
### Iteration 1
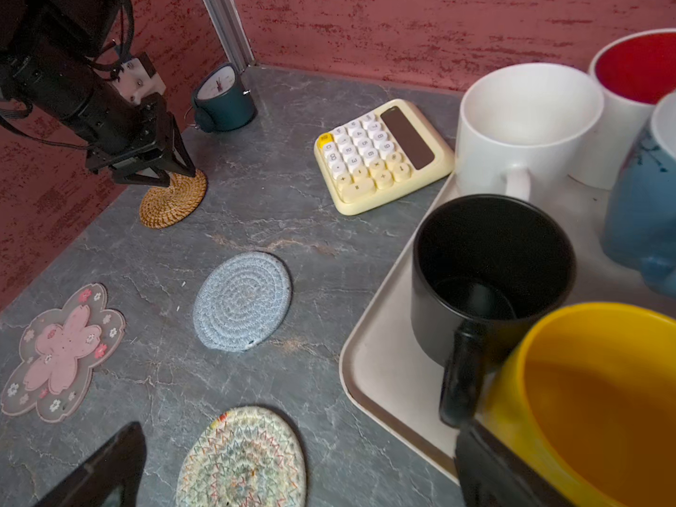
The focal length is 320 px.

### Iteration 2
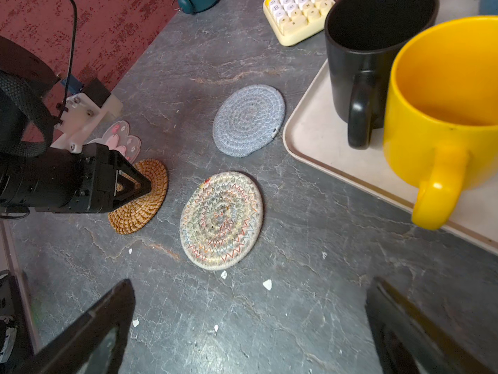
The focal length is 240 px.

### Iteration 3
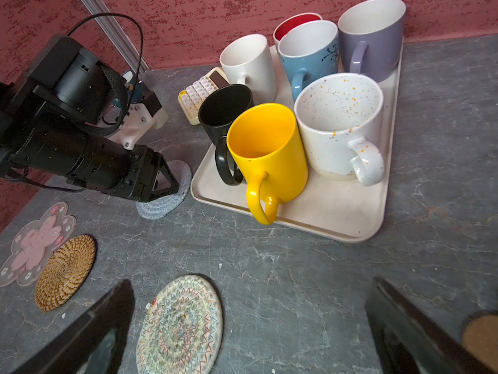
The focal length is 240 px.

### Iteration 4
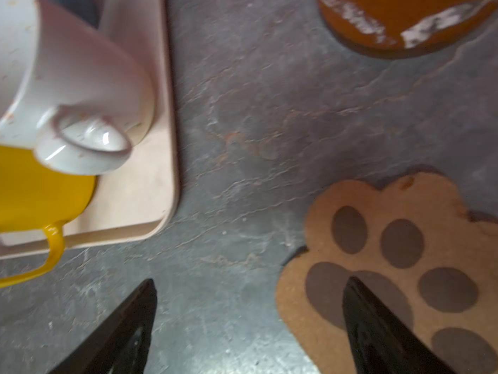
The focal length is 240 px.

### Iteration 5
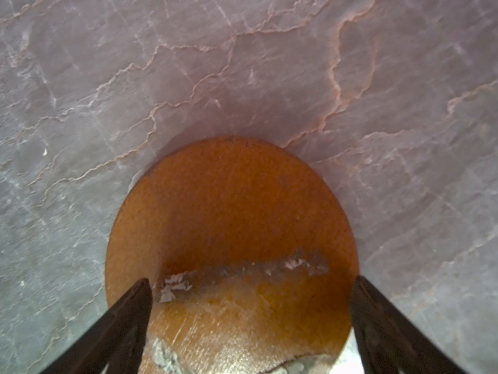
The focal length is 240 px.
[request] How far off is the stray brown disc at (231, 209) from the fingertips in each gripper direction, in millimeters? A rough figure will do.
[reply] 6 mm left, 22 mm up and 22 mm forward.
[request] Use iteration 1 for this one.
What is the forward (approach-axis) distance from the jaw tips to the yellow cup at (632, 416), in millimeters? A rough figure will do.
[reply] 51 mm.
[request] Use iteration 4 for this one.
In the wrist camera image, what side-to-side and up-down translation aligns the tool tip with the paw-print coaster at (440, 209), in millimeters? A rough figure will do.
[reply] 105 mm right and 8 mm up.
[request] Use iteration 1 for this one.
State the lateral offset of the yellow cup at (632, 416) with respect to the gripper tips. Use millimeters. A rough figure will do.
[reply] 180 mm right.
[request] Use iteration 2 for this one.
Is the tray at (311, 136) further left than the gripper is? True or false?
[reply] False.
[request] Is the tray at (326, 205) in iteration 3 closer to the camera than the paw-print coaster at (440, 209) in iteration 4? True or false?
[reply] False.
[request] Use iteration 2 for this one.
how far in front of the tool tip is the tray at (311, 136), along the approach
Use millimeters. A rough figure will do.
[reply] 194 mm.
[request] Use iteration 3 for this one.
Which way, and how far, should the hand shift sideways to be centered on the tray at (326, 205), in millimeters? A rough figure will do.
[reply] 101 mm right.
